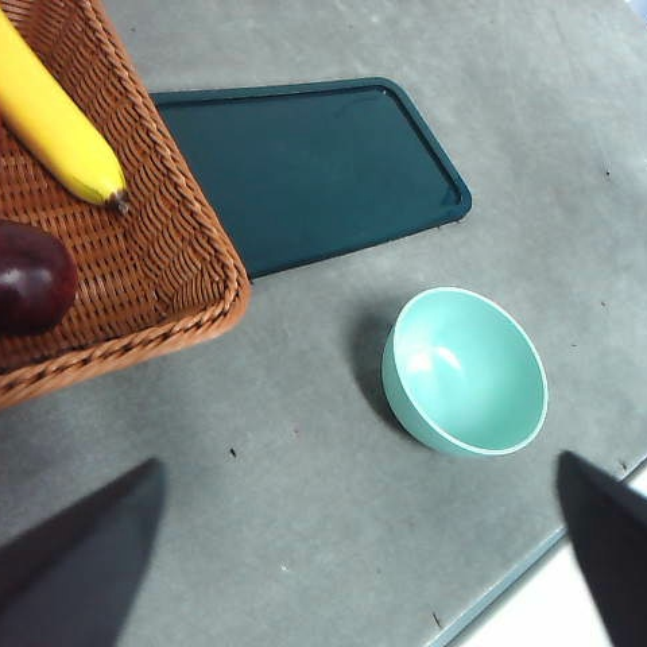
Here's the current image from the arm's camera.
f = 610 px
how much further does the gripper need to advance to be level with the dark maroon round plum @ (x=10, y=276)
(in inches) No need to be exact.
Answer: About 7 in along the axis.
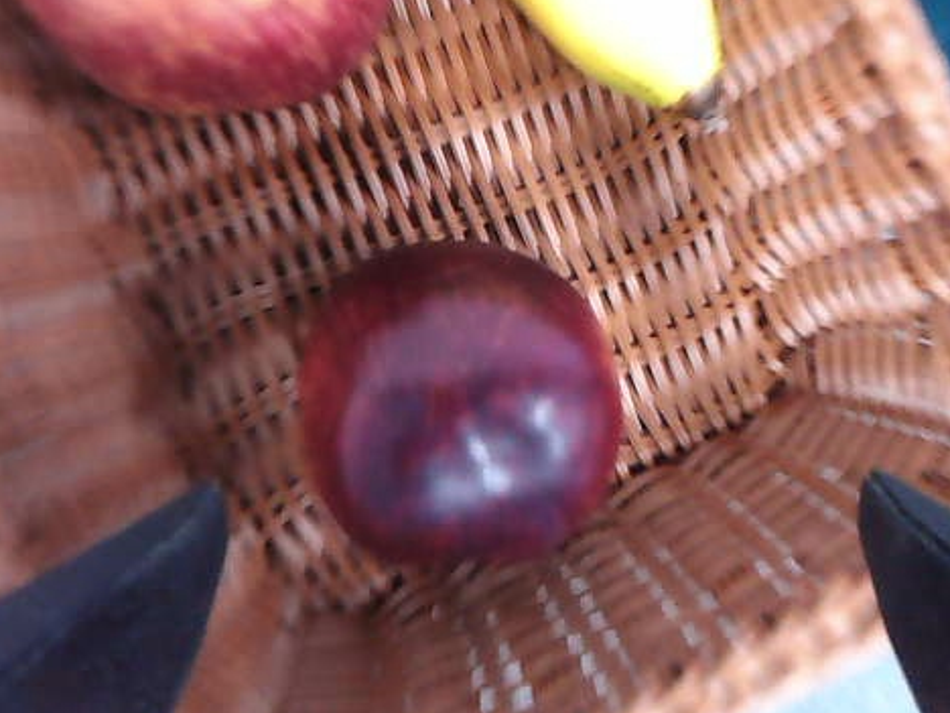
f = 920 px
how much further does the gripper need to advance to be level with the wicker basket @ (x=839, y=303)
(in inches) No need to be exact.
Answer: About 3 in along the axis.
